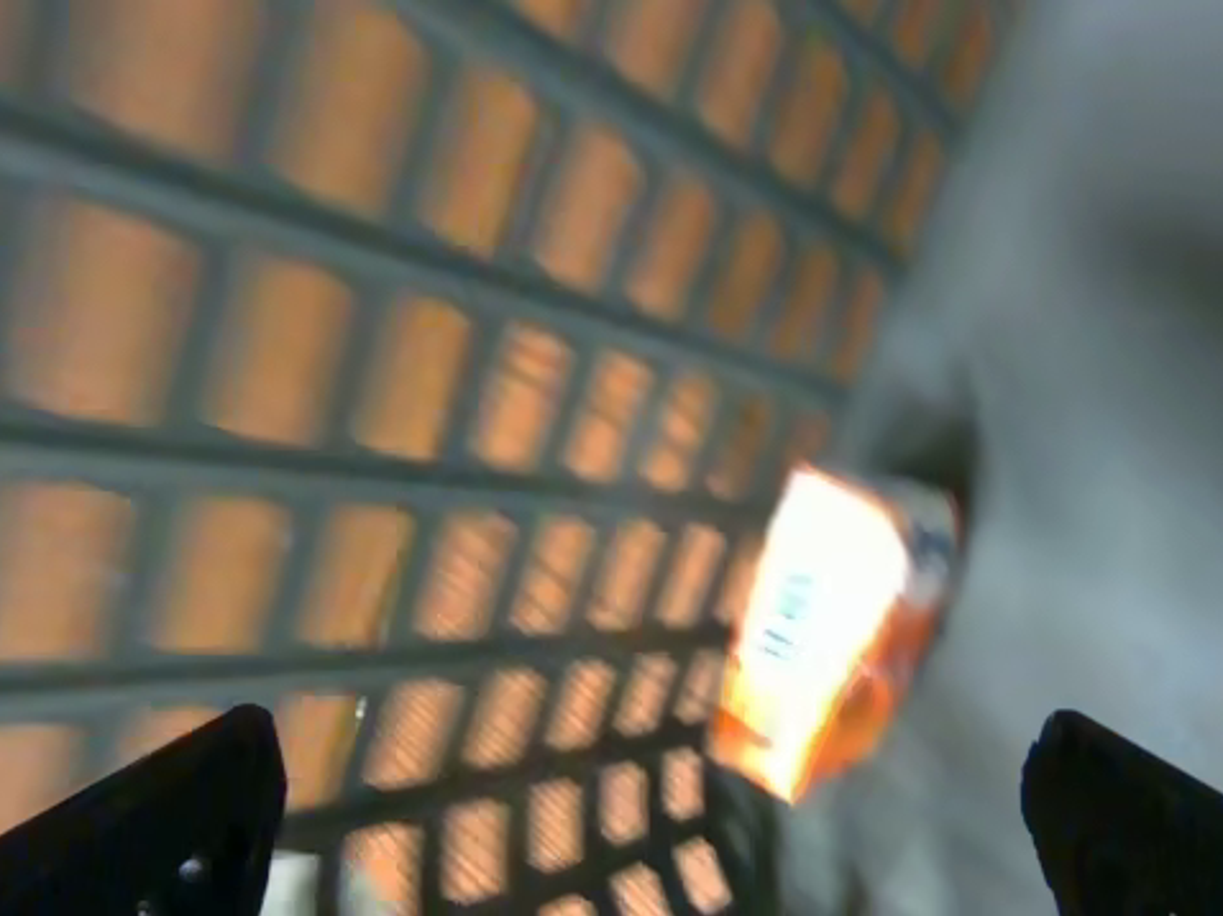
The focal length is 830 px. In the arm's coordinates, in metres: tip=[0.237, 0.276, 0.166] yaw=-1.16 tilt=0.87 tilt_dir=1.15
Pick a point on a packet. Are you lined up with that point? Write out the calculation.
Packet: at (832, 638)
Going straight down, the gripper lands at: (996, 665)
Gap right in the picture ≈ -0.021 m
Gap up in the picture ≈ 0.008 m
Picture right, in the arm's axes = (cos(yaw), sin(yaw)) = (cos(-1.16), sin(-1.16)) = (0.399, -0.917)
Picture up, in the arm's axes = (-sin(yaw), cos(yaw)) = (0.917, 0.399)
Move = gap right × picture right + gap up × picture up = -0.021 × (0.399, -0.917) + 0.008 × (0.917, 0.399) = (-0.001, 0.022) m
Goal = tip + move = (0.237, 0.276) + (-0.001, 0.022) = (0.236, 0.298) m
Distance to move = √((-0.001)² + 0.022²) = 0.022 m
Lined up (within 0.02 m)? 0.022 ≥ 0.02, so no
